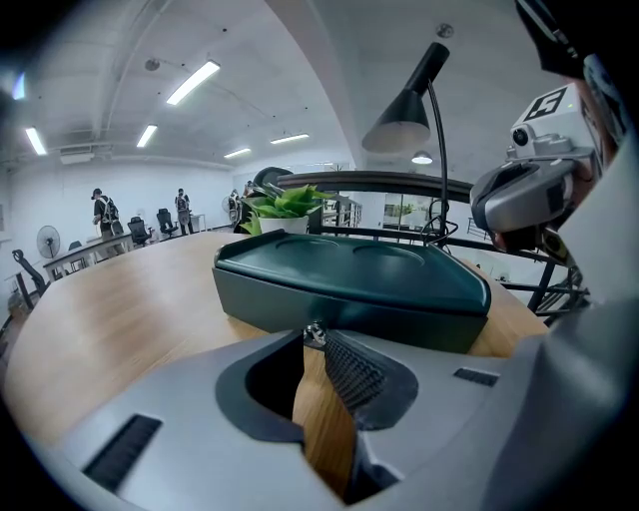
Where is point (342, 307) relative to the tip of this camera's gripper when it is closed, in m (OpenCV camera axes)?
(0.011, -0.016, -0.008)

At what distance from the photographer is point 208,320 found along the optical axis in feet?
0.487

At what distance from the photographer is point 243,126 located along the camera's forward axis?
3510 millimetres

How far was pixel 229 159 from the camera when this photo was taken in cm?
473.3

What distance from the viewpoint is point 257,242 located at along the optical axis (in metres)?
0.197

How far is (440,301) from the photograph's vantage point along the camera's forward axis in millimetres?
83

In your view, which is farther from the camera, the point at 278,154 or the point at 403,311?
the point at 278,154

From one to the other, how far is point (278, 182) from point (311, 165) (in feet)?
15.789

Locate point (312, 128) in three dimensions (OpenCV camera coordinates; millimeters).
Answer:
(-142, -3997, 3898)

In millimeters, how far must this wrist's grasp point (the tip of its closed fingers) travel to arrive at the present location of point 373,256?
90

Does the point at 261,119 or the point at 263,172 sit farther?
the point at 261,119

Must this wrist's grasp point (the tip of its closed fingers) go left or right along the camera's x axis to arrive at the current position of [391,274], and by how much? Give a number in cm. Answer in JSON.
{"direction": "right", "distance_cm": 5.6}

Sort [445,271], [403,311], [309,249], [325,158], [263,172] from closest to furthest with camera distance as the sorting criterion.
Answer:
1. [403,311]
2. [445,271]
3. [309,249]
4. [263,172]
5. [325,158]

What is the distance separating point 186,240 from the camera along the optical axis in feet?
1.876

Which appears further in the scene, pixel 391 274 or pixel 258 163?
pixel 258 163

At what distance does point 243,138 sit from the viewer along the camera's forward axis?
4127 millimetres

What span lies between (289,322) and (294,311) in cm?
1.5

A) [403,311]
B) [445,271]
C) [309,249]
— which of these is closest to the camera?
[403,311]

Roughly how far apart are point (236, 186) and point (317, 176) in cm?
597.0

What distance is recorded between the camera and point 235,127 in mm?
3455

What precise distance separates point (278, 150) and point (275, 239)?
573.6 centimetres

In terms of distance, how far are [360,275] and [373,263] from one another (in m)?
0.032

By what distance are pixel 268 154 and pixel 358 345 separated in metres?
6.042

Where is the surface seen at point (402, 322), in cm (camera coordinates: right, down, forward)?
(5.9, 4.6, 9.0)

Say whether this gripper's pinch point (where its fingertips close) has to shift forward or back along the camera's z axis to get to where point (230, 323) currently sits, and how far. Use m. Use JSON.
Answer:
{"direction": "forward", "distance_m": 0.040}

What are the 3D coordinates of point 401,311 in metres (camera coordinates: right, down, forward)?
(0.056, 0.037, 0.088)

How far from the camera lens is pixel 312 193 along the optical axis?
273 mm
